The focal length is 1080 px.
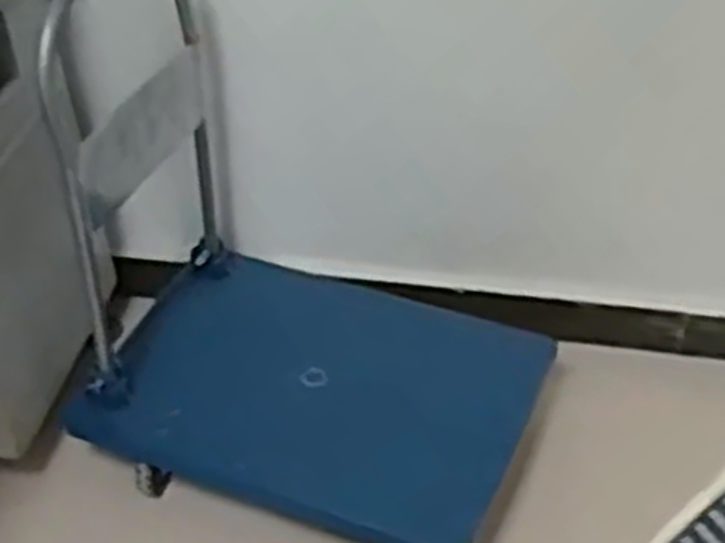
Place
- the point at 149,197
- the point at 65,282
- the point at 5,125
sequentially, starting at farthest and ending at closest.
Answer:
the point at 149,197 > the point at 65,282 > the point at 5,125

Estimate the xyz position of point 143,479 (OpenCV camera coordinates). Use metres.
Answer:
(-0.325, 0.308, 1.583)

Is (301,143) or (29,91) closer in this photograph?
(29,91)

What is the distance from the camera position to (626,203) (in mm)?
1713

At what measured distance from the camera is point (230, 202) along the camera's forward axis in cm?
164.1

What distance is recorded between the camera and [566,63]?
1526 mm

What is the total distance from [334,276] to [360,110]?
33.6 cm

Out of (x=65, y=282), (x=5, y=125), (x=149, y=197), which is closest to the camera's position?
(x=5, y=125)

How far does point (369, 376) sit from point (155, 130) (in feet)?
1.633

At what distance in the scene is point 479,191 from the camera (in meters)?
1.670

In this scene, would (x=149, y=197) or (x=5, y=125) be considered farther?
(x=149, y=197)

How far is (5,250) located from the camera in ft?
4.545

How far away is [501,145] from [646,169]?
0.780 ft

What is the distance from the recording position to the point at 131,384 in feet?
5.114

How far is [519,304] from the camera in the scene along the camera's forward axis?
1.776 metres

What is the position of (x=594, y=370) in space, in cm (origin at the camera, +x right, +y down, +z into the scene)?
(36.4, 15.6, 168.9)

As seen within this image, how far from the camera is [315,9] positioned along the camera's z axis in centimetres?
133.3

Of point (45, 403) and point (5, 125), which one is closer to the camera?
point (5, 125)

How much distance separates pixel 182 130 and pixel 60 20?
0.240m

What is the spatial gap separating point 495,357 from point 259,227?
16.62 inches

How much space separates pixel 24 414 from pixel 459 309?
69.5cm

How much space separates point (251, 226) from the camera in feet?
5.524

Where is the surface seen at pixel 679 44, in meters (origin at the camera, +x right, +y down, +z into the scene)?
(0.441, -0.315, 1.535)
